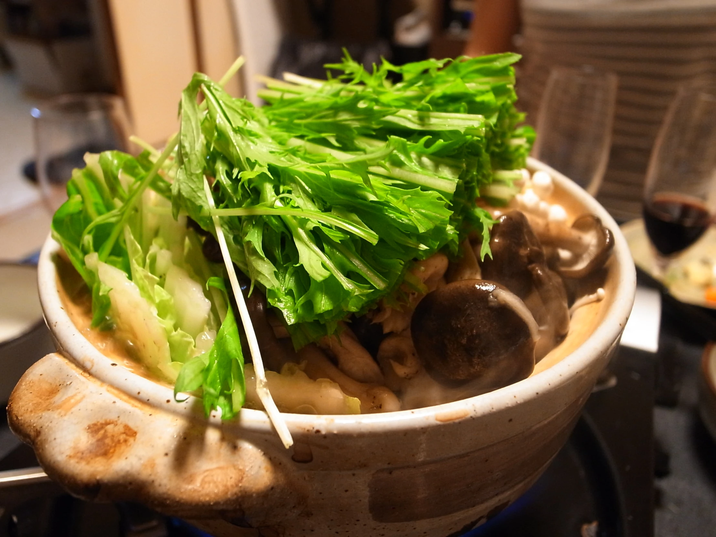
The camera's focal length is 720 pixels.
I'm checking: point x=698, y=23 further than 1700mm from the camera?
nope

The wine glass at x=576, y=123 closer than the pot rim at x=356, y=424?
nope

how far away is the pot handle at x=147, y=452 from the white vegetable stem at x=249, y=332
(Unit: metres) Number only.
0.059

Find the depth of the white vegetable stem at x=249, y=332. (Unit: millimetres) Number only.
284

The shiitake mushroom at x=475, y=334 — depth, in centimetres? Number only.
29.2

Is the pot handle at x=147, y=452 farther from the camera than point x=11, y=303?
nope

